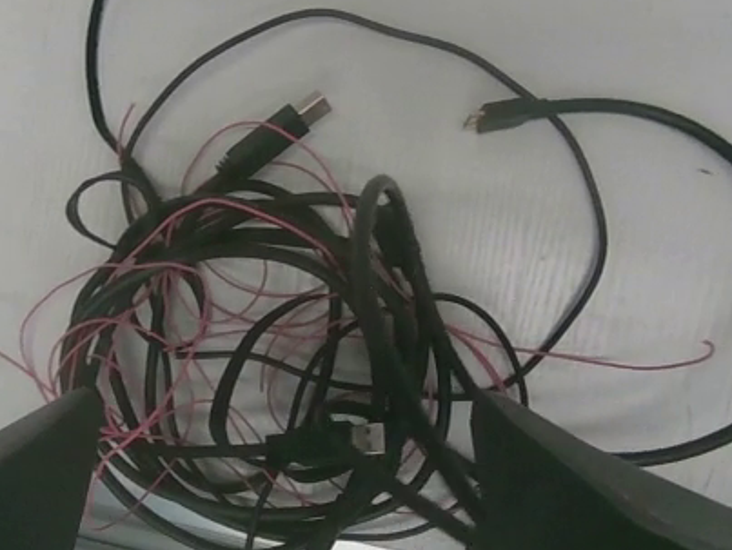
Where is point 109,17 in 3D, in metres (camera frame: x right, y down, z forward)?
(-0.114, -0.114, 0.311)

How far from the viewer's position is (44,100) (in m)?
0.313

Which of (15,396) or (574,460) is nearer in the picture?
(574,460)

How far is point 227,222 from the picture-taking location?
289 millimetres

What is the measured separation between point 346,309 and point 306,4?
13.0cm

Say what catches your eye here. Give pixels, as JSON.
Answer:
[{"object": "cables", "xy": [284, 338]}]

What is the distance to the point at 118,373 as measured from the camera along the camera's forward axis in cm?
30.1

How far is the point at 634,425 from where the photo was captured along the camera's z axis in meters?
0.301

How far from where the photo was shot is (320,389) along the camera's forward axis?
301 mm

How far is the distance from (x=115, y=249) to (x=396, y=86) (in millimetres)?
138

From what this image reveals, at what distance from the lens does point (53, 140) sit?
0.313 metres

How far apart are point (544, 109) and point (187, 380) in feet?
0.618

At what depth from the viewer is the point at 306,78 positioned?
307 millimetres

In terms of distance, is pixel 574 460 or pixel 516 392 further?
pixel 516 392

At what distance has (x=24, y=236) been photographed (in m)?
0.314

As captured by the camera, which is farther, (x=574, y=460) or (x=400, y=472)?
(x=400, y=472)

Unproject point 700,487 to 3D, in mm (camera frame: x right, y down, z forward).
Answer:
(136, 87, 299)

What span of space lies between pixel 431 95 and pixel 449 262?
69mm
